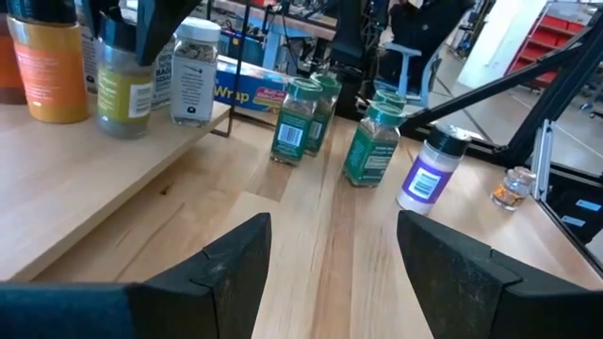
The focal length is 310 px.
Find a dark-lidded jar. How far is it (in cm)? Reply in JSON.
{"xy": [332, 86], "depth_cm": 40.5}
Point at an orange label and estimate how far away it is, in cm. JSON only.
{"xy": [51, 67], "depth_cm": 25.7}
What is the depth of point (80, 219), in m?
0.203
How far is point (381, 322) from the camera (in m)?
0.246
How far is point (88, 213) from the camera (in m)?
0.210
